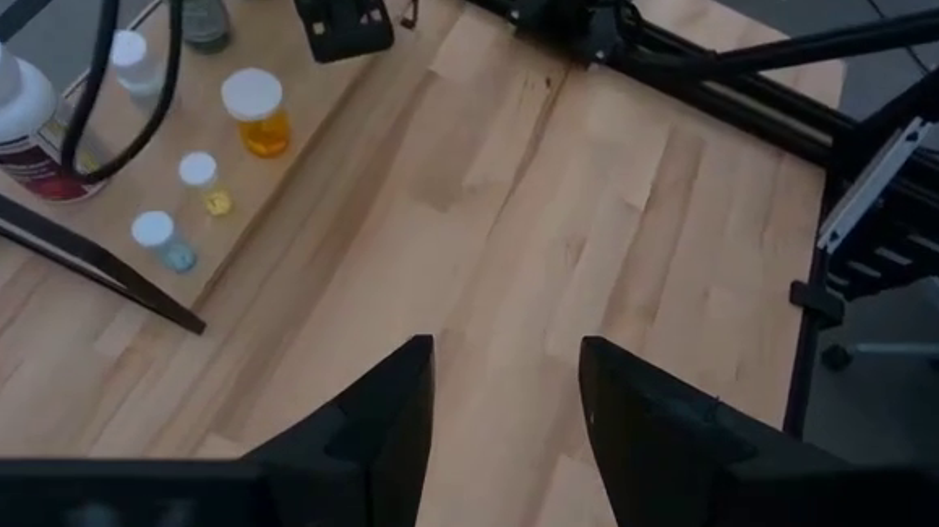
Prompt: A hand sweeping in sideways from the right side of the frame would come level with which one first, the orange white-capped bottle at pixel (x=253, y=89) or the white bottle at pixel (x=4, y=106)?
Response: The orange white-capped bottle

Prompt: For the orange white-capped bottle at pixel (x=253, y=89) to have a smaller x coordinate than the white bottle at pixel (x=4, y=106), which way must the x-axis increase across the image: left or right?
Response: Left

